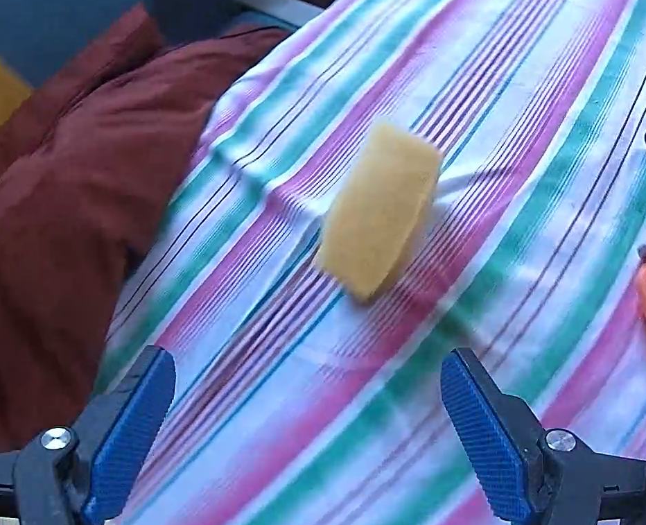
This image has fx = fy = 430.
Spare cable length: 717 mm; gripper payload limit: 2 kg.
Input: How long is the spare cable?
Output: The spare cable is 717 mm long.
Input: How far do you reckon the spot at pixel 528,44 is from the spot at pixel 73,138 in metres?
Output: I get 0.282m.
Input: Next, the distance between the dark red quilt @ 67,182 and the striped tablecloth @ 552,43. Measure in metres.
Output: About 0.292m, straight-line.
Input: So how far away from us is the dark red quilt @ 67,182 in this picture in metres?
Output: It's about 0.220m away.
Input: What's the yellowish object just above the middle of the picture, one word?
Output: Sponge
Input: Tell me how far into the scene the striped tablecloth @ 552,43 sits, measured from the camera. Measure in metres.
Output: The striped tablecloth @ 552,43 sits about 0.188m away.
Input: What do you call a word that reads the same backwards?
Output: A palindrome
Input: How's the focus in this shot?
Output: Soft, slightly blurry
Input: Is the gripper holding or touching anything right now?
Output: No, the jaws are open with nothing between them.
